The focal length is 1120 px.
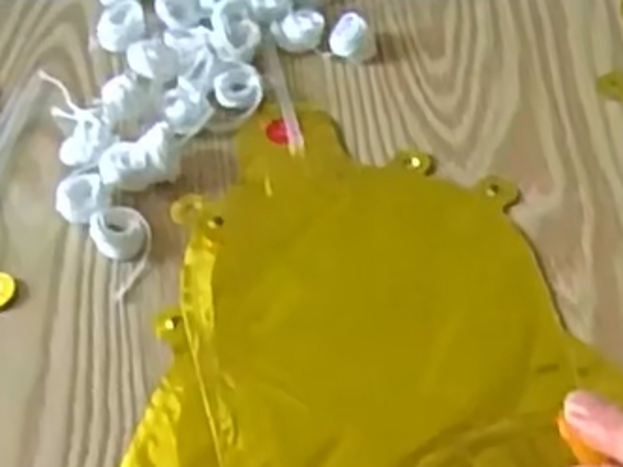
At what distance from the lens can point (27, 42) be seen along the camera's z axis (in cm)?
51.4

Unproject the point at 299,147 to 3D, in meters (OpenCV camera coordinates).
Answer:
(-0.005, -0.036, 0.464)

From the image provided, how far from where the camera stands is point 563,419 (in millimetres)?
377

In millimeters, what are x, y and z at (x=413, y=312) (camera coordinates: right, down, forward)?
(37, 29, 411)

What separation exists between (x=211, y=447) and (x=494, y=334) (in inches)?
4.29

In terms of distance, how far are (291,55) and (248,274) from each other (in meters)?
0.124

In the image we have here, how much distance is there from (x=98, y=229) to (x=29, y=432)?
8.5 centimetres

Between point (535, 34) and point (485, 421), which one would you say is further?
point (535, 34)

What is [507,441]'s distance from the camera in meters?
0.372

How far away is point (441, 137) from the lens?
46.8 centimetres

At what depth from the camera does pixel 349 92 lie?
1.595ft

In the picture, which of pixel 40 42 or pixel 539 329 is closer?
pixel 539 329

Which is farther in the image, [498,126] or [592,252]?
[498,126]

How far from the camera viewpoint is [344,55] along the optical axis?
500mm

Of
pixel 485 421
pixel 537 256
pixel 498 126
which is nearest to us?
pixel 485 421

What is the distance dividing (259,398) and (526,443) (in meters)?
0.090

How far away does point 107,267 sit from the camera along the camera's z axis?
1.403ft

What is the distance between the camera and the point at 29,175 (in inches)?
18.10

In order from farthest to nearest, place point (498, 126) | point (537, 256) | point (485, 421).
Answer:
point (498, 126) → point (537, 256) → point (485, 421)

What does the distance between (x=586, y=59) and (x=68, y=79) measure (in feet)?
0.760

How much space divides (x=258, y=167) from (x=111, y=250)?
7.1 cm

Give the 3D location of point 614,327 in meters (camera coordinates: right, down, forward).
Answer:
(0.108, 0.033, 0.402)

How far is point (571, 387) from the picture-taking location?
385 mm
